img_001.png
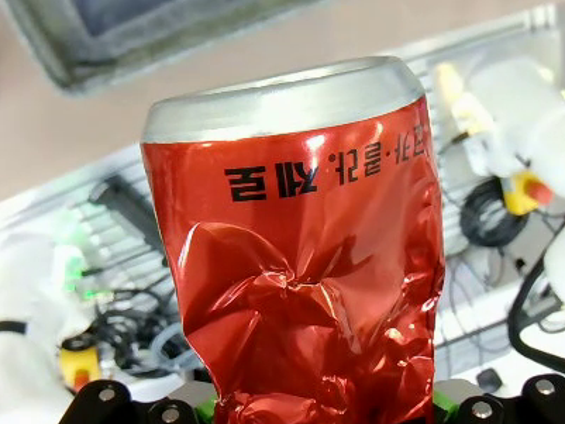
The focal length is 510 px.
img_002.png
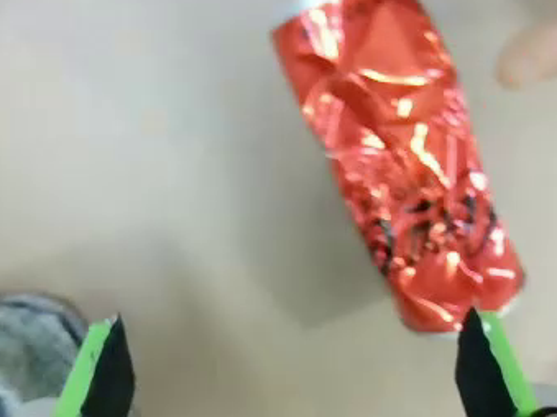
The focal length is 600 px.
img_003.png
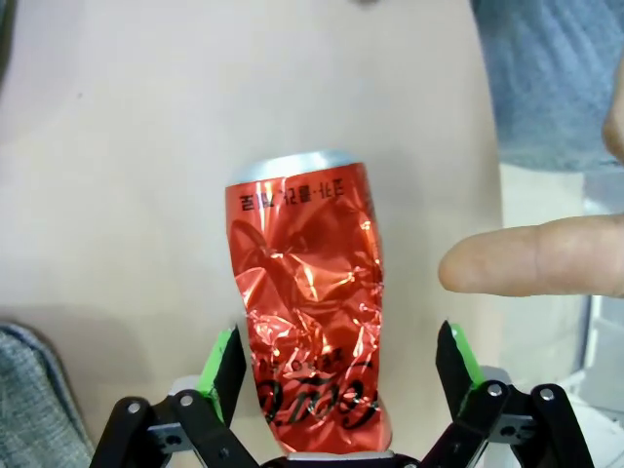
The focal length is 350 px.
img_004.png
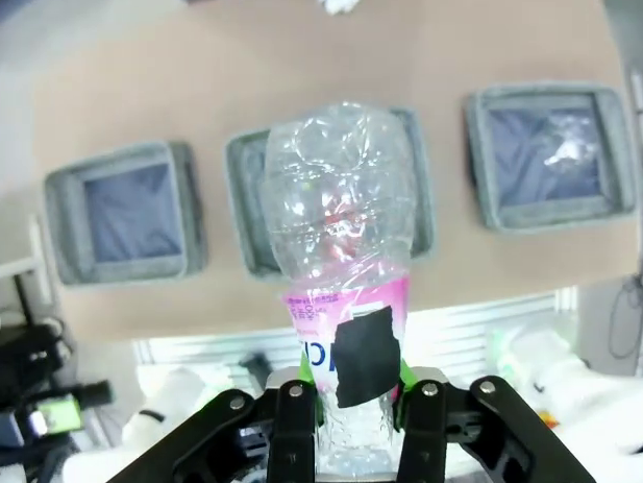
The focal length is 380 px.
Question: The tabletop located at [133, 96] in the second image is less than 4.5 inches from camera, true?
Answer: Nope.

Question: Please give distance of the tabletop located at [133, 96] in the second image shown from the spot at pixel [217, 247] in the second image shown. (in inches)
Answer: 2.6

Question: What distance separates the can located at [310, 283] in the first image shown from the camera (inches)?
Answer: 3.8

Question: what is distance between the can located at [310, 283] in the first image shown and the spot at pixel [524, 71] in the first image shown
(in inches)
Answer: 28.6

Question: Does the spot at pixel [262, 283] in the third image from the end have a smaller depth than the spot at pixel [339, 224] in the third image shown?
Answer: Nope.

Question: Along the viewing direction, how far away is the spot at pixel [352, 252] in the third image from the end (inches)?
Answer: 9.4

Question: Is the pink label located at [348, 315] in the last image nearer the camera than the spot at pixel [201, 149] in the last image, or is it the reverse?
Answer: pink label located at [348, 315] in the last image

